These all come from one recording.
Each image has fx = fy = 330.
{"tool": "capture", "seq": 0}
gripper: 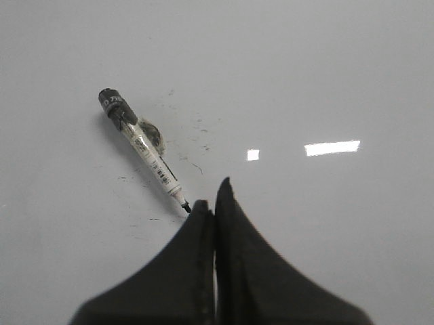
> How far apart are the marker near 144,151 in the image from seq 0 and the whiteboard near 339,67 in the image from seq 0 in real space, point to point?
About 208 millimetres.
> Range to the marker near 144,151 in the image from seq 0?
About 302 millimetres.
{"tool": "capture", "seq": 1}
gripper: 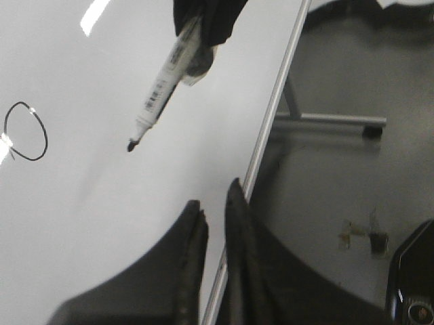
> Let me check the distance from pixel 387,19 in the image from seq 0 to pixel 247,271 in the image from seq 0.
About 347 millimetres.
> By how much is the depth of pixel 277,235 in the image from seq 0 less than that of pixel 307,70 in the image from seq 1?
1145 millimetres.
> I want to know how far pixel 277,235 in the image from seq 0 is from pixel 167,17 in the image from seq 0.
About 244 millimetres.
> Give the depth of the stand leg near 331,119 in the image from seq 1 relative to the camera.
About 1232 millimetres.
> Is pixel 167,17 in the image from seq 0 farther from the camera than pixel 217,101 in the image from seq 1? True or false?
False.
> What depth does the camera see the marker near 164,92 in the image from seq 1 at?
About 225 millimetres.
